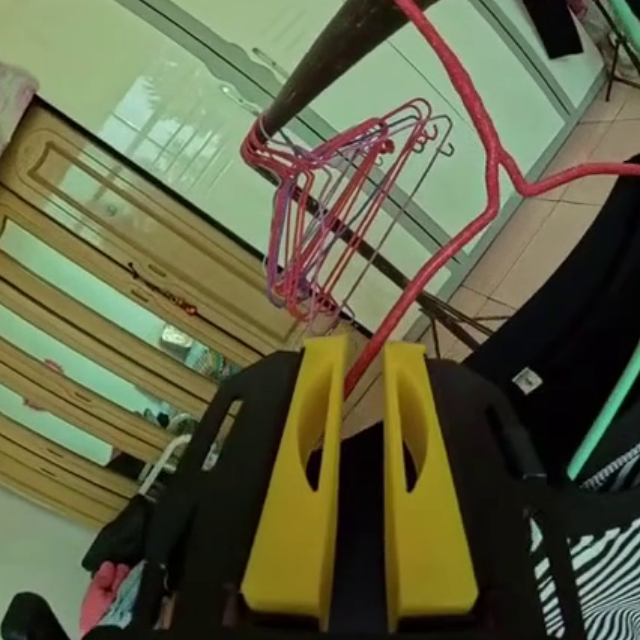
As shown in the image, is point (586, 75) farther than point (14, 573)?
Yes

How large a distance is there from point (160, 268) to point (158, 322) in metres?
0.33

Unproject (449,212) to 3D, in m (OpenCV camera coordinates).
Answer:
(0.796, -0.678, 2.496)

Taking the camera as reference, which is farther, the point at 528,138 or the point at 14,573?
the point at 528,138

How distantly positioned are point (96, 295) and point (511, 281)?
2375mm

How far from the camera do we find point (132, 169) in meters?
2.05

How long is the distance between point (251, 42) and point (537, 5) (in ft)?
5.83

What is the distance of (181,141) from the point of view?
6.585ft

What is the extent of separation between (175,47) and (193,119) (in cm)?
38.8

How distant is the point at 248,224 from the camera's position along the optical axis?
2.25 m

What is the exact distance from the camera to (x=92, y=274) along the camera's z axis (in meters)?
2.16

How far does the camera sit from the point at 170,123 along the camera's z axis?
1.96 metres

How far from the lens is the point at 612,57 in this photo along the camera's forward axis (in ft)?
7.52

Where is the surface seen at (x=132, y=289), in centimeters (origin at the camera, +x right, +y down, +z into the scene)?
(-104.6, -18.5, 224.2)

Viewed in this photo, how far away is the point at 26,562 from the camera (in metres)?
1.99

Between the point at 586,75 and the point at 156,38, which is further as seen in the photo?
the point at 586,75

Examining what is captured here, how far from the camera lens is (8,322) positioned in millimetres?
2124

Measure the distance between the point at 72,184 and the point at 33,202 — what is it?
9.68 inches

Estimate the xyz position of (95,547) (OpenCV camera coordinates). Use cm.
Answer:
(-141.1, 135.0, 214.8)

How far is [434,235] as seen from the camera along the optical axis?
2496 millimetres

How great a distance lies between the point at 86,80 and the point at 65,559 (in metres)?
2.81
